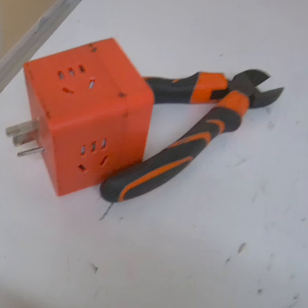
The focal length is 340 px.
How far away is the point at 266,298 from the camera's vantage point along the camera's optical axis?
0.640 feet

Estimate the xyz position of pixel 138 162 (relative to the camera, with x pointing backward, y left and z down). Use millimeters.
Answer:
(-225, 11, 5)

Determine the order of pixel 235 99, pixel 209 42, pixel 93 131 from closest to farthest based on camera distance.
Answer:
1. pixel 93 131
2. pixel 235 99
3. pixel 209 42

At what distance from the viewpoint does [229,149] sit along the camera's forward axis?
0.854 ft

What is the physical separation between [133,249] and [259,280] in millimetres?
67

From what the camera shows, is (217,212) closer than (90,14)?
Yes

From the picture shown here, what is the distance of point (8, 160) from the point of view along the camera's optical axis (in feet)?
0.739

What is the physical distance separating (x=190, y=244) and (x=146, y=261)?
0.094 ft

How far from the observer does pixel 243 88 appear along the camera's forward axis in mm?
278

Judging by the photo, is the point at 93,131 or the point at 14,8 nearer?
the point at 93,131

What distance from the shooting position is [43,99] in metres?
0.181

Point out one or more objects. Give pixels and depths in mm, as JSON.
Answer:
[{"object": "bare white table", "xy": [137, 272], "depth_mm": 189}, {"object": "orange socket cube", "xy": [86, 115], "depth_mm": 179}]

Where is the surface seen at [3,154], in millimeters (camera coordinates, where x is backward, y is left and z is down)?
(-228, 107, -2)

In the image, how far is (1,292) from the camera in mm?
166

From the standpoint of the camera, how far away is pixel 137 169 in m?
0.210

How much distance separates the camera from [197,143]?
0.236 m

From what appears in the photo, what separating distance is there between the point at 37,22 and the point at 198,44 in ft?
0.634

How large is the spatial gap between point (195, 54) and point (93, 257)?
0.200m
